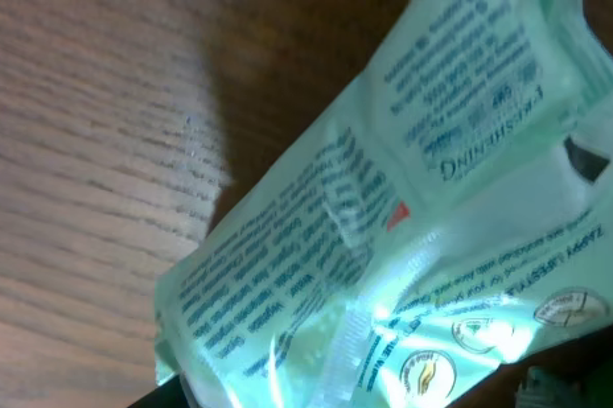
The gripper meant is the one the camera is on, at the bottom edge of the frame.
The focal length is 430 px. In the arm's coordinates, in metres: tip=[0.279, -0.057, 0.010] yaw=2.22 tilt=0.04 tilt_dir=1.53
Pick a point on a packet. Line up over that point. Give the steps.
Packet: pixel (461, 226)
Where the gripper would land: (364, 389)
Error right in the image ≈ 0.015 m
Error up in the image ≈ 0.045 m
Image right, in the arm's axes = (cos(yaw), sin(yaw)) = (cos(2.22), sin(2.22)) = (-0.605, 0.797)
Image up, in the arm's axes = (-sin(yaw), cos(yaw)) = (-0.797, -0.605)
Move = error right · image right + error up · image up = 0.015 · (-0.605, 0.797) + 0.045 · (-0.797, -0.605) = (-0.045, -0.015) m
Target = tip + move = (0.279, -0.057) + (-0.045, -0.015) = (0.234, -0.072) m
Distance to move = √((-0.045)² + (-0.015)²) = 0.047 m
Lined up to begin with (within 0.02 m)? 0.047 ≥ 0.02, so no
